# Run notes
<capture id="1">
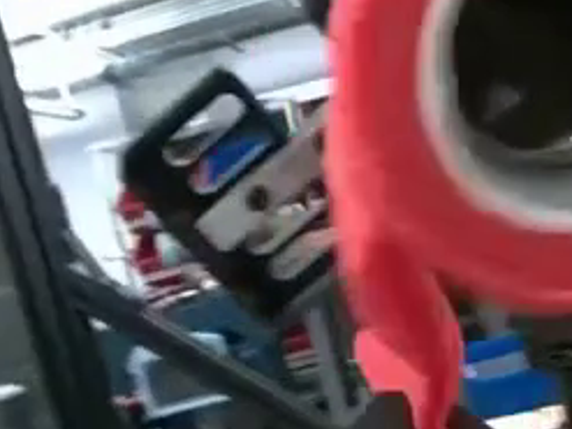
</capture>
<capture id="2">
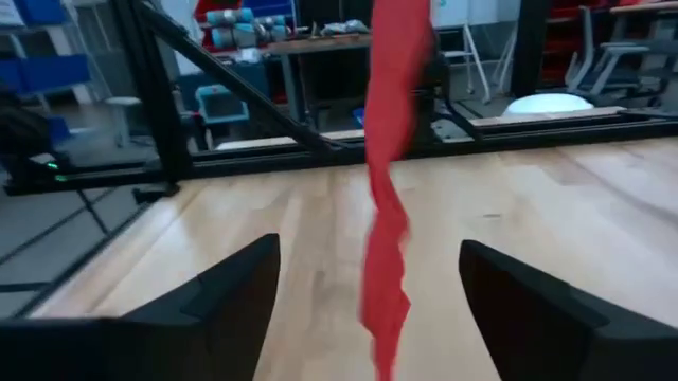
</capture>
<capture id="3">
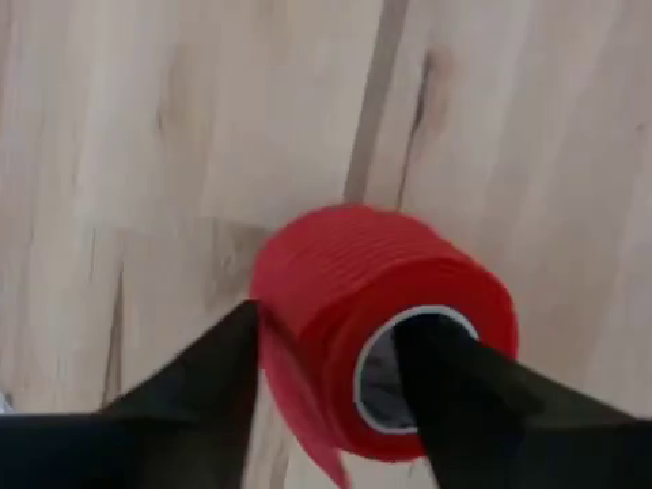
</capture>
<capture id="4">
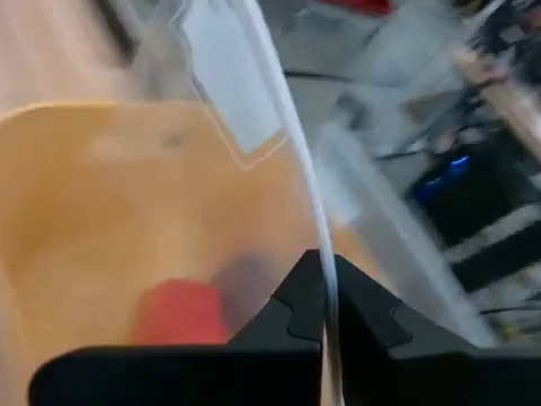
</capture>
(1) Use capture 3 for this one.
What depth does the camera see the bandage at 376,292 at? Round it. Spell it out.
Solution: nine centimetres
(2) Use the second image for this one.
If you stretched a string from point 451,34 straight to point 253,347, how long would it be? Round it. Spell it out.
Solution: four hundred fifty-eight centimetres
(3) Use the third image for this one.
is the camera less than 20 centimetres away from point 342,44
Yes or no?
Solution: yes
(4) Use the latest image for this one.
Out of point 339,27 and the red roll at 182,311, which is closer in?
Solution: the red roll at 182,311
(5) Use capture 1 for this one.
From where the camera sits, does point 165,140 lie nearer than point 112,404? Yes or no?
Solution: yes
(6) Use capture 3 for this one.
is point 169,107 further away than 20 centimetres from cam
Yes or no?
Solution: no
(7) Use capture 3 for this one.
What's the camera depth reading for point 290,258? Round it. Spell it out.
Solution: twelve centimetres
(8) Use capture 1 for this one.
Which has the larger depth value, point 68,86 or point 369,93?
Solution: point 68,86
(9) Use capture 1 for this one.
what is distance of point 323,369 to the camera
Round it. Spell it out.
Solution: two hundred forty-two centimetres
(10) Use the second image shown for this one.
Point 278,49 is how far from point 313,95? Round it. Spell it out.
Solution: sixty centimetres
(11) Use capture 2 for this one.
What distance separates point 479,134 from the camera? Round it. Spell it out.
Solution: forty-eight centimetres
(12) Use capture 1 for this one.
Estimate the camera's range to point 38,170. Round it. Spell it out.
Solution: fifty-three centimetres
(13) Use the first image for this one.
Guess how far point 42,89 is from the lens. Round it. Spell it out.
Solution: four hundred forty-six centimetres
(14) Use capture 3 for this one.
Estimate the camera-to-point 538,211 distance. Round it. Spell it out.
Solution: fourteen centimetres
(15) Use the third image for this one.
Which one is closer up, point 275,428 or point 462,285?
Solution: point 462,285
